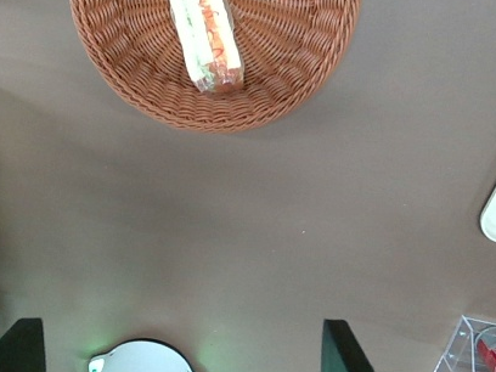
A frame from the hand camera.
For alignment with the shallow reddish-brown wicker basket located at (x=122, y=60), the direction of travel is left.
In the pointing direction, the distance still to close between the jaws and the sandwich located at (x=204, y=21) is 31 cm.
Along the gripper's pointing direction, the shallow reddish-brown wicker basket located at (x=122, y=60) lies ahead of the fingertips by 39 cm.
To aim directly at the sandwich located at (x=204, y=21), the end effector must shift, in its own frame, up.
